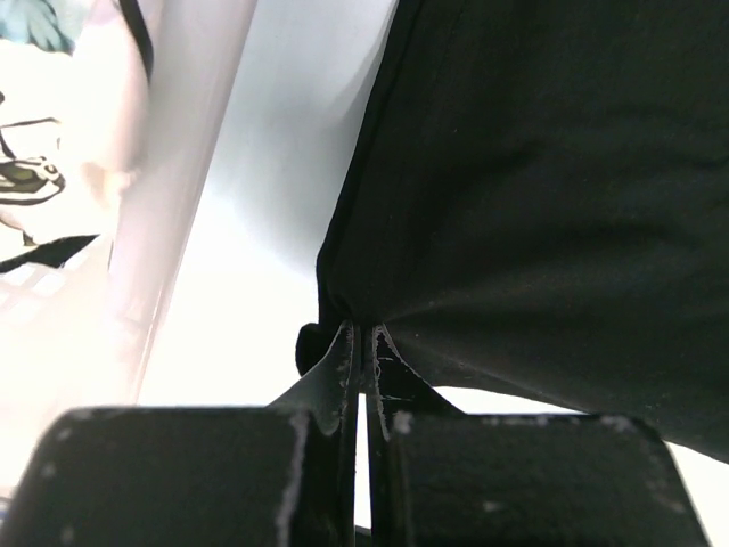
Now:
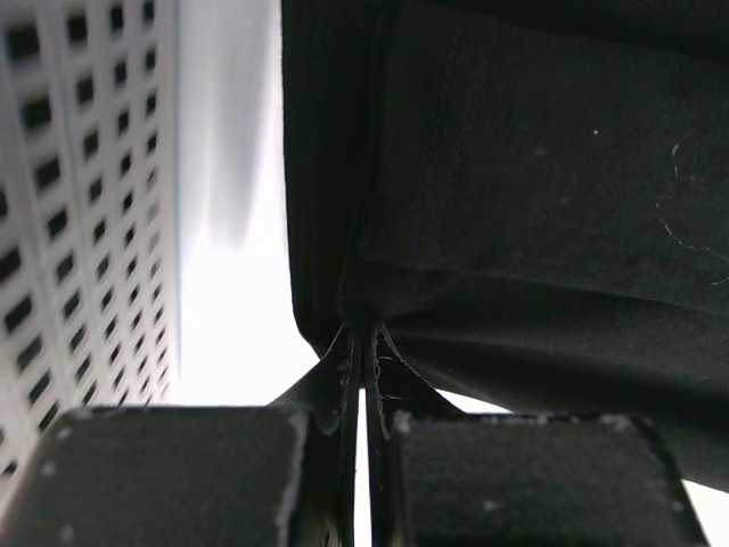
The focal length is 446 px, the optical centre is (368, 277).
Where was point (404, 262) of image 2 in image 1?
moved
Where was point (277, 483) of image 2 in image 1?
on the gripper
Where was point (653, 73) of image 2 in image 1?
out of view
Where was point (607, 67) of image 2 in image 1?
out of view
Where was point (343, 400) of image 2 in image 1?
on the gripper
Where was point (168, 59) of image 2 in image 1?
out of view
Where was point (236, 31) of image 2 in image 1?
out of view
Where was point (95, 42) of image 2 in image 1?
out of view
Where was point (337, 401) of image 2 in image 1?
on the gripper
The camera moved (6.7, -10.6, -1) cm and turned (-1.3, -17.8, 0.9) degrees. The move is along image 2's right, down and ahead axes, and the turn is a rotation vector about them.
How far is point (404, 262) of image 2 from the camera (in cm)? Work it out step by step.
Match in image 1: it moved, so can't triangulate
Depth by eye ~ 13.0 cm
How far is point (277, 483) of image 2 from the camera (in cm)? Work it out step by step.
Match in image 1: it moves with the camera, so can't triangulate
Depth by eye ~ 3.2 cm
